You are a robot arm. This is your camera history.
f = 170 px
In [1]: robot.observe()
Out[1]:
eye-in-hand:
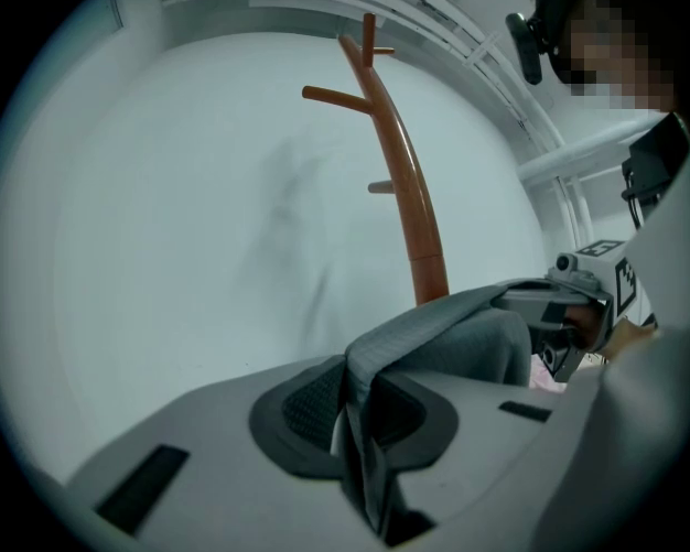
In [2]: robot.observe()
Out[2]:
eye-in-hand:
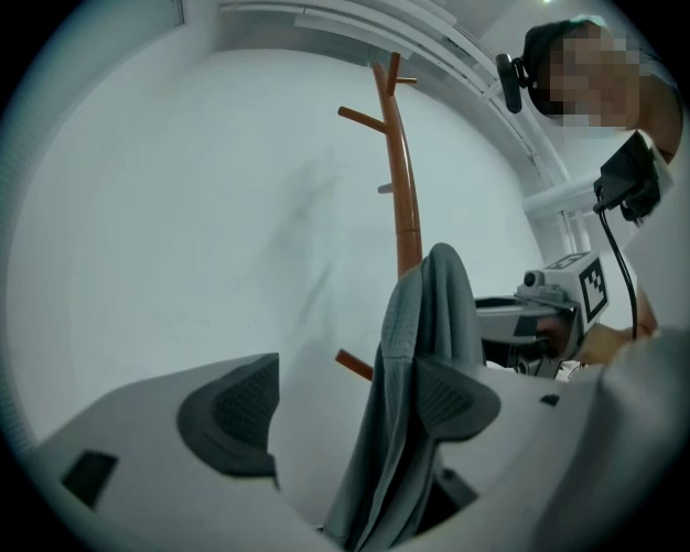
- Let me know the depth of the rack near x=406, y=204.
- 15.5 centimetres
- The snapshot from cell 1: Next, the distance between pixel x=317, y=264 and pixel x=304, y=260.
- 2.7 centimetres
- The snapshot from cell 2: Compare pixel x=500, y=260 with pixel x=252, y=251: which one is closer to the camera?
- pixel x=252, y=251
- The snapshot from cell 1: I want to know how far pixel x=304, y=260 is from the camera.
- 31.5 centimetres
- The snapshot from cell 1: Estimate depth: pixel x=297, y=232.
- 31.3 centimetres
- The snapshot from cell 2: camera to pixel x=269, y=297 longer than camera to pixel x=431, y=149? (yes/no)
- no
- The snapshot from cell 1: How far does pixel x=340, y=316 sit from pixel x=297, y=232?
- 18.9 centimetres
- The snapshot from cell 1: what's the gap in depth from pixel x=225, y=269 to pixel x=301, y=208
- 5.0 centimetres
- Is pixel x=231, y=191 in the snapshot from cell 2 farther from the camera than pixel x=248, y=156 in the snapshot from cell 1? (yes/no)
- yes
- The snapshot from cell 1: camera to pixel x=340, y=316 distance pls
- 33.1 centimetres
